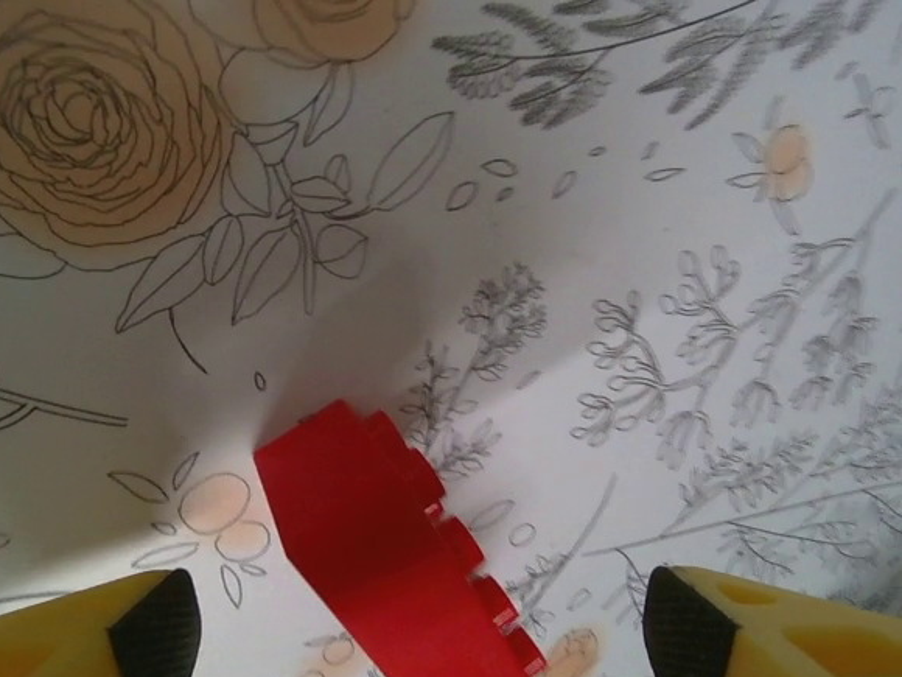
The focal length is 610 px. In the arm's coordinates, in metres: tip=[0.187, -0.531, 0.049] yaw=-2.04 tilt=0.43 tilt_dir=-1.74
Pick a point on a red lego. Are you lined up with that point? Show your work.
Red lego: at (397, 576)
Going straight down, the gripper lands at: (421, 596)
Gap right in the image ≈ -0.004 m
Gap up in the image ≈ 0.006 m
Image right, in the arm's axes = (cos(yaw), sin(yaw)) = (cos(-2.04), sin(-2.04)) = (-0.452, -0.892)
Image up, in the arm's axes = (-sin(yaw), cos(yaw)) = (0.892, -0.452)
Move = gap right × image right + gap up × image up = -0.004 × (-0.452, -0.892) + 0.006 × (0.892, -0.452) = (0.007, 0.001) m
New position = tip + move = (0.187, -0.531) + (0.007, 0.001) = (0.194, -0.530) m
Length of the move = √(0.007² + 0.001²) = 0.007 m
Lined up (within 0.02 m)? 0.007 < 0.02, so yes
